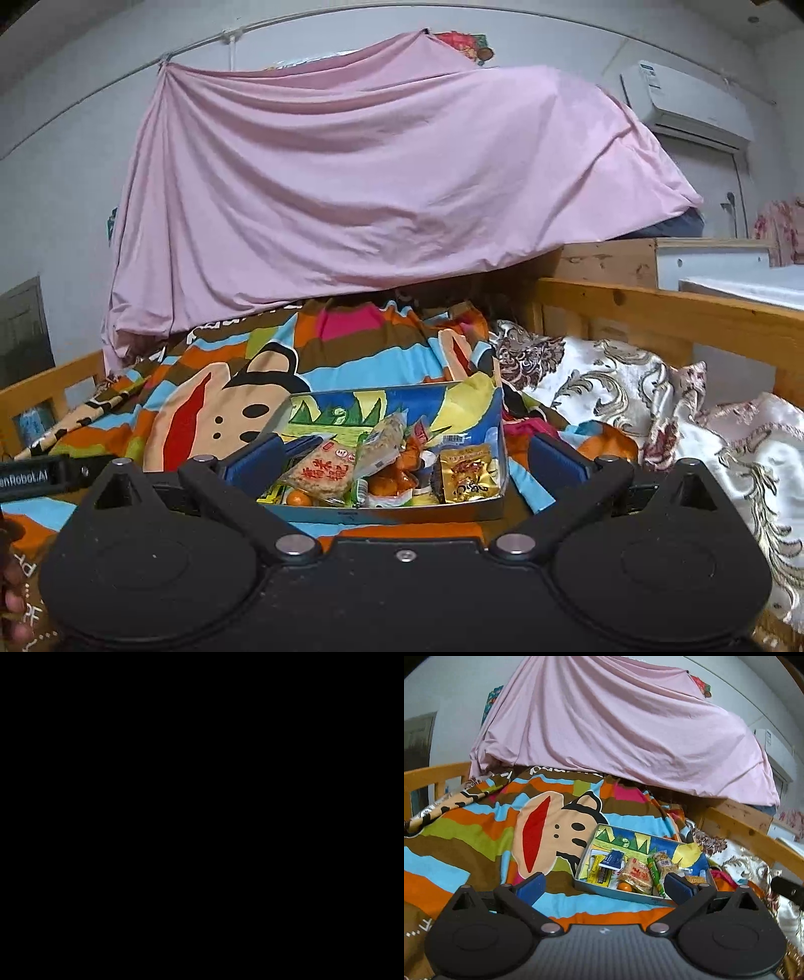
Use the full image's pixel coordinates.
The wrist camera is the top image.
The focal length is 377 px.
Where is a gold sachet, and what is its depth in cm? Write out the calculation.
Position in the image: (470, 479)
Endpoints: (441, 477), (495, 469)
Size in the image = √((495 - 441)² + (477 - 469)²) = 55 px
True size ≈ 6.2 cm
Depth = focal length × true size / size in the image = 377 × 6.2 / 55 = 42.5 cm
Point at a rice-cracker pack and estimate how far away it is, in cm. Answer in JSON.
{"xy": [322, 469], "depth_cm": 43.6}
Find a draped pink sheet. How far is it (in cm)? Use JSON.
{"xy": [377, 191], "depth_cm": 76.0}
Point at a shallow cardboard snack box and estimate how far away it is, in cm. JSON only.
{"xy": [483, 401], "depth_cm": 53.8}
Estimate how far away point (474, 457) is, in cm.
43.0
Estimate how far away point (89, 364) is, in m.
0.696
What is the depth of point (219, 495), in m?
0.068
